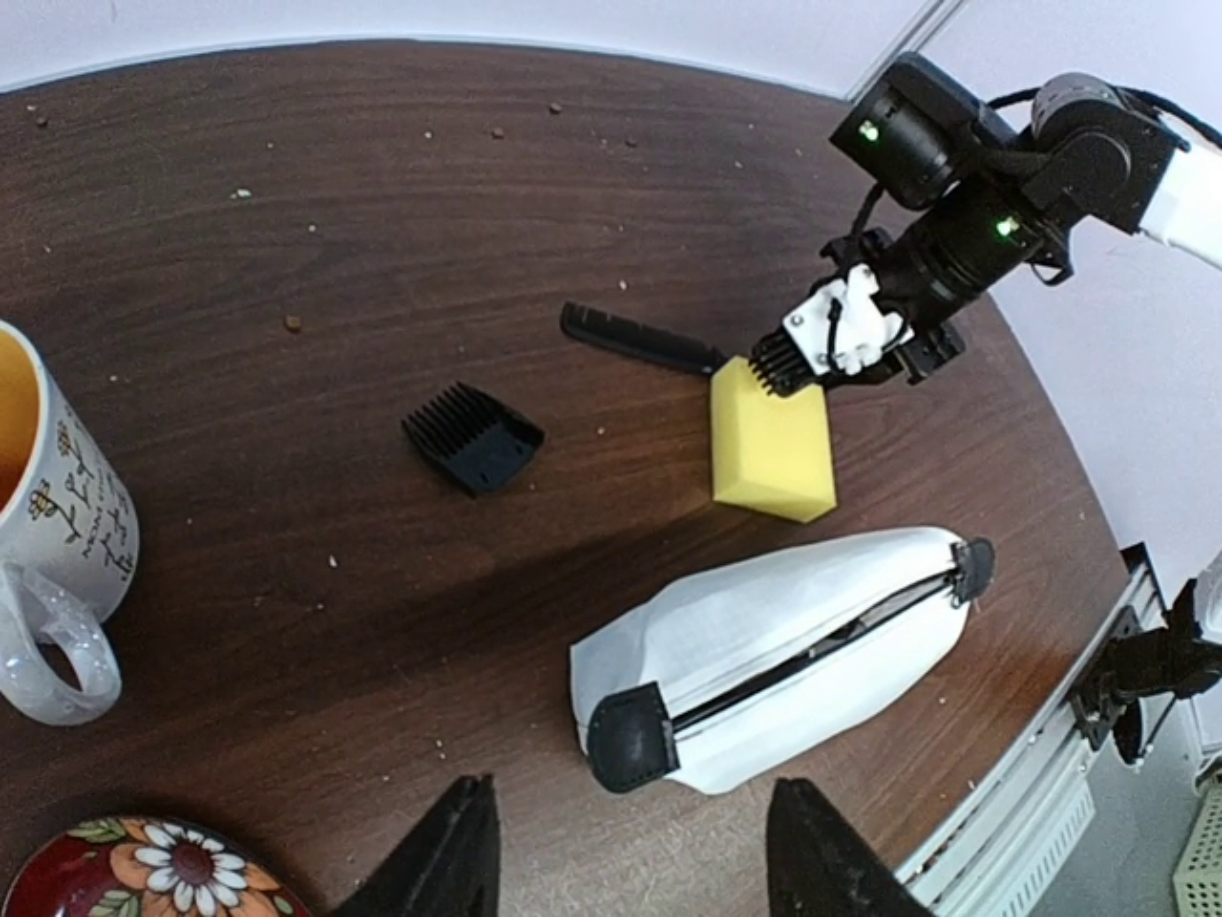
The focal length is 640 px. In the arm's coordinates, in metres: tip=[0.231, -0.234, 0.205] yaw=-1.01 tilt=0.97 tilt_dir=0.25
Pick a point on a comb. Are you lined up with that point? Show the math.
Comb: at (478, 440)
Going straight down, the gripper lands at: (452, 786)
Error right in the image ≈ -0.005 m (measured in the arm's xy plane; from this camera angle, the point appears right of the landing spot)
Error up in the image ≈ 0.166 m
Image right, in the arm's axes = (cos(yaw), sin(yaw)) = (cos(-1.01), sin(-1.01)) = (0.532, -0.847)
Image up, in the arm's axes = (-sin(yaw), cos(yaw)) = (0.847, 0.532)
Move = error right × image right + error up × image up = -0.005 × (0.532, -0.847) + 0.166 × (0.847, 0.532) = (0.138, 0.093) m
Goal = tip + move = (0.231, -0.234) + (0.138, 0.093) = (0.369, -0.141) m
Distance to move = √(0.138² + 0.093²) = 0.166 m
Lined up (within 0.02 m)? 0.166 ≥ 0.02, so no
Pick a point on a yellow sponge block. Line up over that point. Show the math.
Yellow sponge block: at (770, 440)
Going straight down, the gripper lands at: (452, 786)
Error right in the image ≈ 0.157 m
Error up in the image ≈ 0.192 m
Image right, in the arm's axes = (cos(yaw), sin(yaw)) = (cos(-1.01), sin(-1.01)) = (0.532, -0.847)
Image up, in the arm's axes = (-sin(yaw), cos(yaw)) = (0.847, 0.532)
Move = error right × image right + error up × image up = 0.157 × (0.532, -0.847) + 0.192 × (0.847, 0.532) = (0.246, -0.031) m
Goal = tip + move = (0.231, -0.234) + (0.246, -0.031) = (0.477, -0.265) m
Distance to move = √(0.246² + (-0.031)²) = 0.248 m
Lined up already (within 0.02 m)? 0.248 ≥ 0.02, so no
